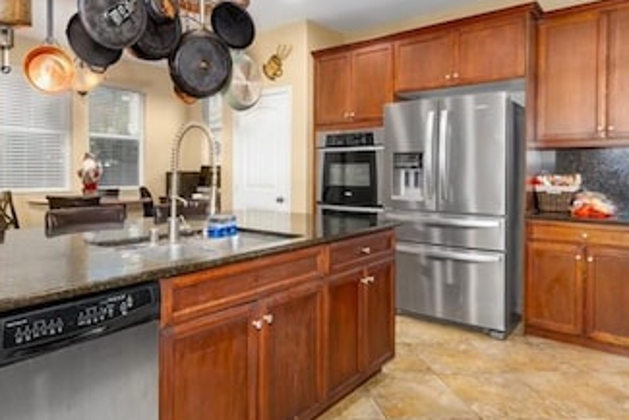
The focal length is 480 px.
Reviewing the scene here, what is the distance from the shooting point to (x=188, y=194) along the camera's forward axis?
19.6 feet

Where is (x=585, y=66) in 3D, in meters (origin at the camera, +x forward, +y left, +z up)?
(3.60, -1.84, 1.02)

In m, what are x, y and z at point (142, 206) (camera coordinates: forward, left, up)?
(5.53, 2.11, 0.06)

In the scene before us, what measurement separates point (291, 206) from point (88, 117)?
2.69 metres

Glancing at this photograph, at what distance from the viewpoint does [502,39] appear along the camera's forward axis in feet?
12.2

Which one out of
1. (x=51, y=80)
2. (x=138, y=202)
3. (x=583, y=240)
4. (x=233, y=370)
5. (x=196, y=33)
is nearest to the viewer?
(x=233, y=370)

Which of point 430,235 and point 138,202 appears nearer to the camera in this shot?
point 430,235

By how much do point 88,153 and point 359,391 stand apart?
408 cm

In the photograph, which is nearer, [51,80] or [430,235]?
[51,80]

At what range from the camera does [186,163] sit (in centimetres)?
626

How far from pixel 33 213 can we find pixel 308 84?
3288 mm

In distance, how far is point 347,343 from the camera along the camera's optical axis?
2431mm

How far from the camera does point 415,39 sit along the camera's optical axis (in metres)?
4.08

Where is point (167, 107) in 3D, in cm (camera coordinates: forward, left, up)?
(618, 203, 140)

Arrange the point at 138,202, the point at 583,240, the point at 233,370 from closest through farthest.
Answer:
the point at 233,370, the point at 583,240, the point at 138,202

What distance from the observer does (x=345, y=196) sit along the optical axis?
440 cm

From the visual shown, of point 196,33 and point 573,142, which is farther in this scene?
point 573,142

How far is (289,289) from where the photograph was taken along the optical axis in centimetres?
196

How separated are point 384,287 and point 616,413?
1239mm

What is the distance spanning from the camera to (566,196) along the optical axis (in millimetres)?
3845

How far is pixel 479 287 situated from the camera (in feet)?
12.0

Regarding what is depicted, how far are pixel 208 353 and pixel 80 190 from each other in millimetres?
4462

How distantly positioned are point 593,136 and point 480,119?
0.75 metres
